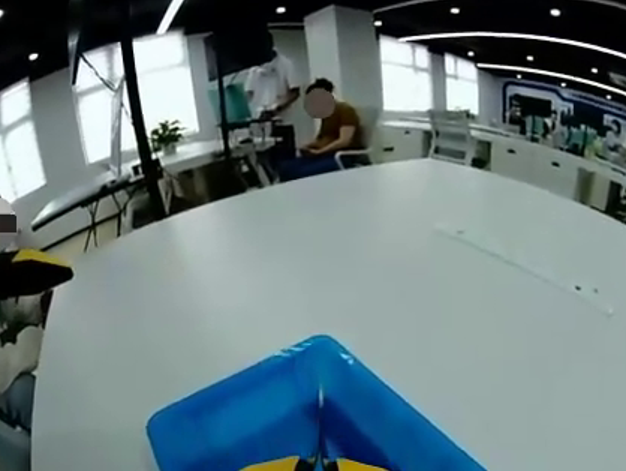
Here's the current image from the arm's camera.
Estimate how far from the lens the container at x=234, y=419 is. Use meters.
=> 0.161 m
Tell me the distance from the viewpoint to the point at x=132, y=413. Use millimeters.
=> 190 mm
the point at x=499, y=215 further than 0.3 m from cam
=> Yep
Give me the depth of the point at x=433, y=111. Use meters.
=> 2.620 m
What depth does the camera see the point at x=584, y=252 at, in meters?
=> 0.385 m
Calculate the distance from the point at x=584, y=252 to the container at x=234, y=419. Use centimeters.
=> 55.6 cm
